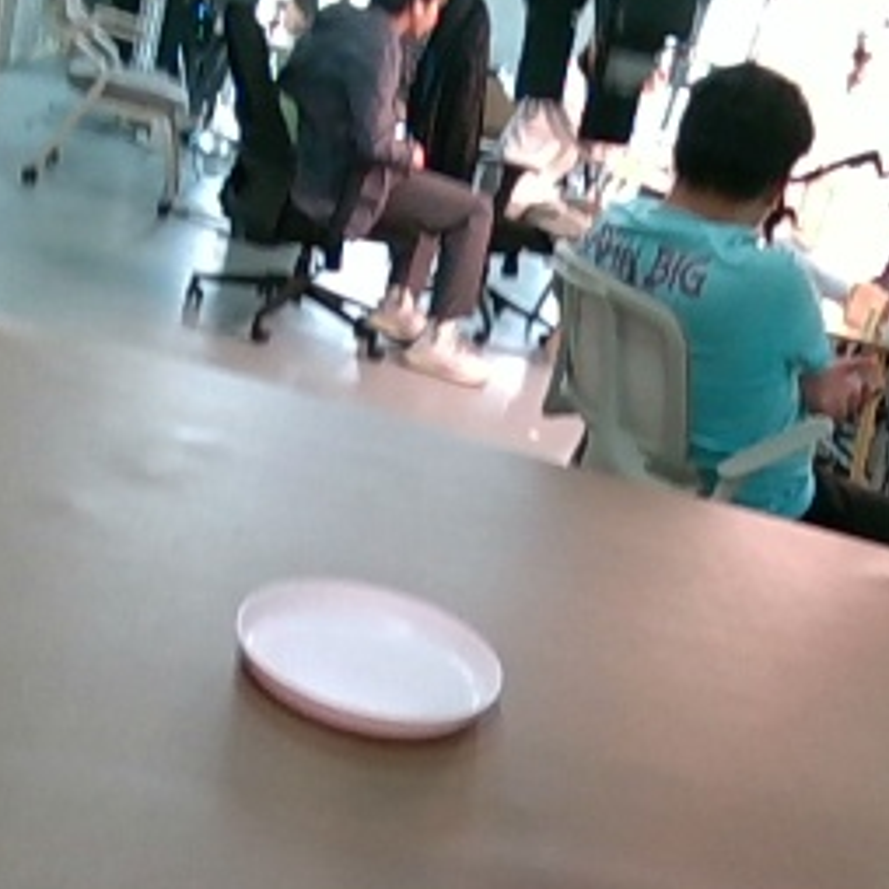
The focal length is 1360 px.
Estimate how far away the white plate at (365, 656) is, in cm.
95.0
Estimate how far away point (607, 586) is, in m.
1.255
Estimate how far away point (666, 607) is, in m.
1.254
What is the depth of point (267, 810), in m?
0.779
